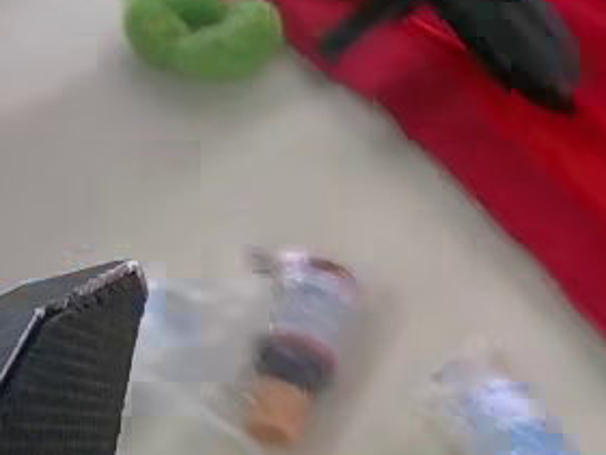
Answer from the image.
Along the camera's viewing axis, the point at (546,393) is 29 cm out.
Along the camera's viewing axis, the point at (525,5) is 34 cm out.
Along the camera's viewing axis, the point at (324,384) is 29 cm out.
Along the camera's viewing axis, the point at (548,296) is 32 cm out.
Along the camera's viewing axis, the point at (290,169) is 36 cm out.
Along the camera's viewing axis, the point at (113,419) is 9 cm out.
